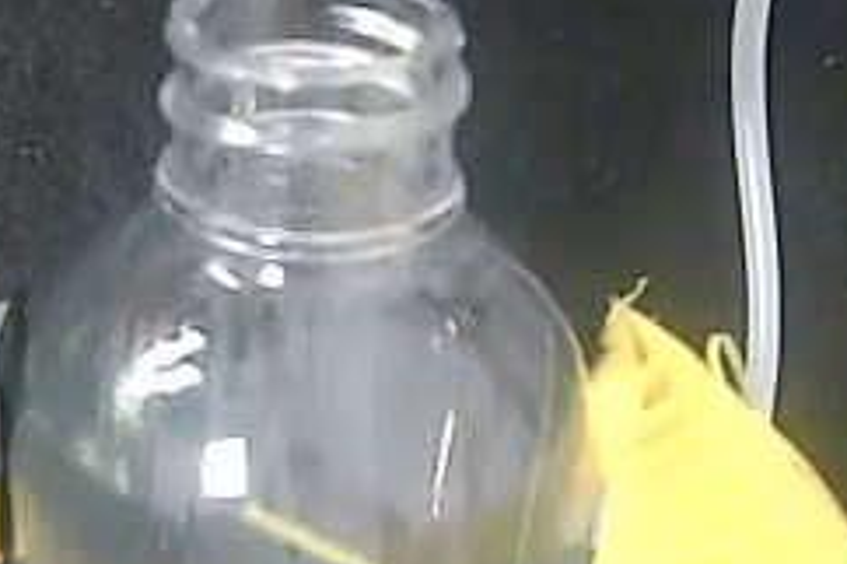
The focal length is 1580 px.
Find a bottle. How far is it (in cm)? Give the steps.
Position in the image: (302, 334)
Edge pixels: (12, 481), (593, 481)
Apparent size = 593 - 12 = 581 px
Real size ≈ 4.6 cm
Distance = focal length · real size / apparent size = 1580 · 4.6 / 581 = 12.5 cm
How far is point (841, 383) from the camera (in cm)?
19.2
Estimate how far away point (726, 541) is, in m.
0.108
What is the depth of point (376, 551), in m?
0.117
